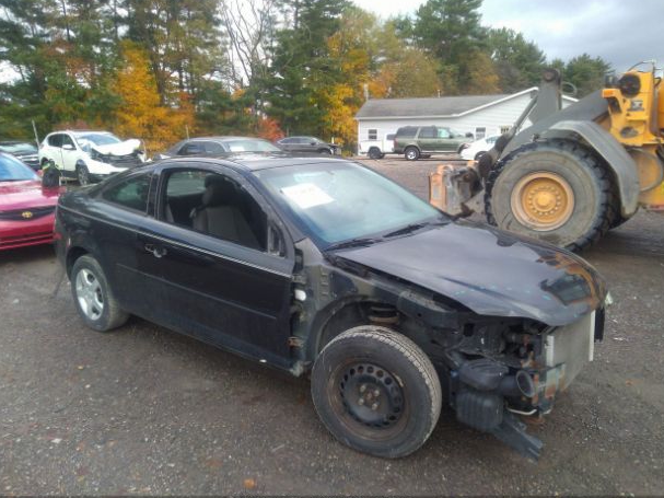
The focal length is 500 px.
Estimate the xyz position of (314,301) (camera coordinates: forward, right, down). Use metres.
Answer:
(2.81, -0.10, 0.30)

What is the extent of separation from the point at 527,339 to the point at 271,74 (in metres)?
39.7

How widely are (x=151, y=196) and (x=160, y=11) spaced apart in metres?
34.8

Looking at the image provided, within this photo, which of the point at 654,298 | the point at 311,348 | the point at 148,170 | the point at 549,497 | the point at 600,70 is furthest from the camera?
the point at 600,70

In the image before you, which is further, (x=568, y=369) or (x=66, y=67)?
(x=66, y=67)

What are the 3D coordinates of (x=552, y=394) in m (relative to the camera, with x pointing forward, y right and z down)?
(2.49, 1.10, 0.72)

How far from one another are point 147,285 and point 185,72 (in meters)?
33.3

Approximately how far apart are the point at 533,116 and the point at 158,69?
30.6m

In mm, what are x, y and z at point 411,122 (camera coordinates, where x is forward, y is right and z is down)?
(38642, 6202, -9865)

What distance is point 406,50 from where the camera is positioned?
179ft

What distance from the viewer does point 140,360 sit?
12.6 ft

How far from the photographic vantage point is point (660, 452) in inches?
106

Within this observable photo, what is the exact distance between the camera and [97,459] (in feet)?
8.93

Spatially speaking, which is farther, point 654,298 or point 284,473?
point 654,298

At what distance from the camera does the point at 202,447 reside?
2.80 meters

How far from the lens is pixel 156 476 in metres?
2.58

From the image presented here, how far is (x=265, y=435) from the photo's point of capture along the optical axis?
2.91 meters

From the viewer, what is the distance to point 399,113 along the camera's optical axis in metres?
39.0

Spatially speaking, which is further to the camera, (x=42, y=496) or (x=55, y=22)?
(x=55, y=22)

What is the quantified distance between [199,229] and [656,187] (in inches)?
214

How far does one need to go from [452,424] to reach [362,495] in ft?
2.69

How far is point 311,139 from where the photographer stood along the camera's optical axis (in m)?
30.0

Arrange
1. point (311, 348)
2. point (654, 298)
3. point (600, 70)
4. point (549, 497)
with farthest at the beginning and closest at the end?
point (600, 70) → point (654, 298) → point (311, 348) → point (549, 497)
